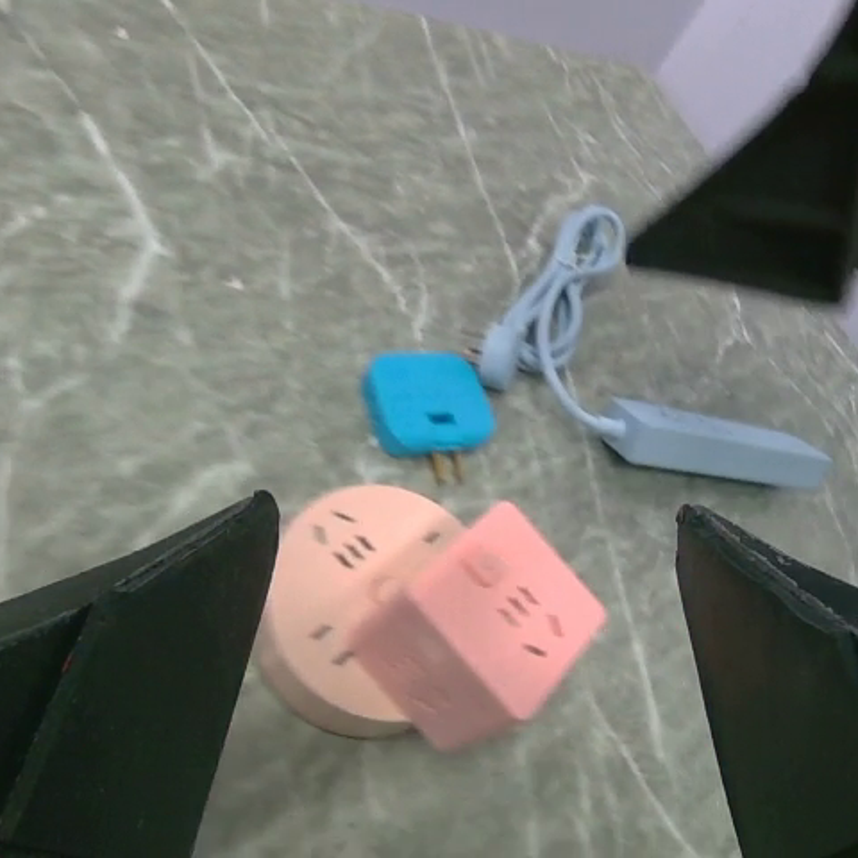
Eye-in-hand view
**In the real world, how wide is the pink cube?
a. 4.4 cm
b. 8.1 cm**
b

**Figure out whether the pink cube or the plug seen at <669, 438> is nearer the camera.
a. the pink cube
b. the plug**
a

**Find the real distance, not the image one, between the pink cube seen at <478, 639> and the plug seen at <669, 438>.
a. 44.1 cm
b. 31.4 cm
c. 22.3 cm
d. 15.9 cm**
c

